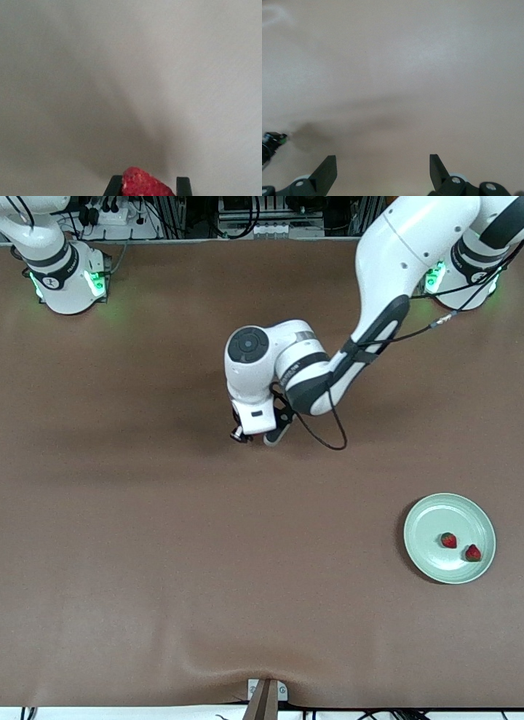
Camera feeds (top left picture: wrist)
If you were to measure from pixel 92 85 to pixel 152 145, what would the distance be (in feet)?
0.168

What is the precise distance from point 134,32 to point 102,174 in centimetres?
8.9

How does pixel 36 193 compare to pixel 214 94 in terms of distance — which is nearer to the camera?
pixel 214 94

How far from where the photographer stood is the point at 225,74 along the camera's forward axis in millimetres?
162

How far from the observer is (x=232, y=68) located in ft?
0.527

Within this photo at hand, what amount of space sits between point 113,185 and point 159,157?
0.038 m

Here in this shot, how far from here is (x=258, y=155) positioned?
168mm

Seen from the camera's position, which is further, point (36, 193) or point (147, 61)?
point (36, 193)

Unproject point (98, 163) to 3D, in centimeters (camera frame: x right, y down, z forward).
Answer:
(-2.0, 4.0, 17.9)

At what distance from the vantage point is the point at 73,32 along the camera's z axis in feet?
0.549

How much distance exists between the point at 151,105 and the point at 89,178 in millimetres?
61

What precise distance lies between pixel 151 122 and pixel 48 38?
0.253ft

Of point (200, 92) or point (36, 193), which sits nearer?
point (200, 92)

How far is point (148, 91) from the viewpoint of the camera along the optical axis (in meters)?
0.169

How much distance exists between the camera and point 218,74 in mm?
162

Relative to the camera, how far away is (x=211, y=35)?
15.9 cm

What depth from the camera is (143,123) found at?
17.2 centimetres

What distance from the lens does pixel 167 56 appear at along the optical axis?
0.164 meters

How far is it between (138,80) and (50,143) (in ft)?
0.219

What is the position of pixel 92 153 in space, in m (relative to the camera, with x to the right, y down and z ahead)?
(-0.023, 0.034, 0.179)

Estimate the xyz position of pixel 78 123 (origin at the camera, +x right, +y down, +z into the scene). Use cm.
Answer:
(-3.1, 1.5, 17.6)
